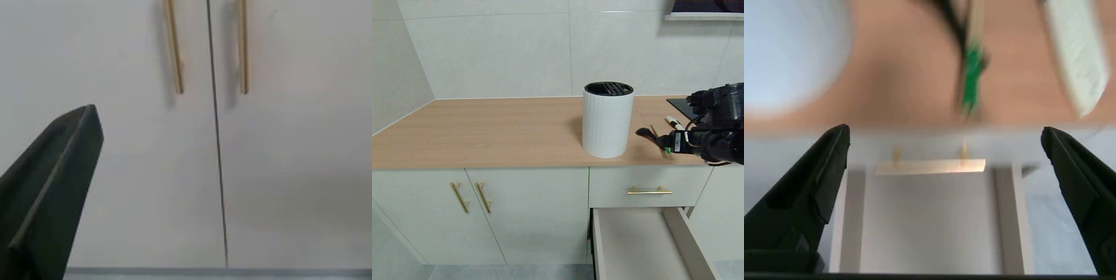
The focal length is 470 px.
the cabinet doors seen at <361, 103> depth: 59.7 centimetres
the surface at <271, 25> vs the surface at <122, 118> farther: the surface at <122, 118>
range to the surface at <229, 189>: 74.4 centimetres
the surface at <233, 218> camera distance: 79.6 centimetres
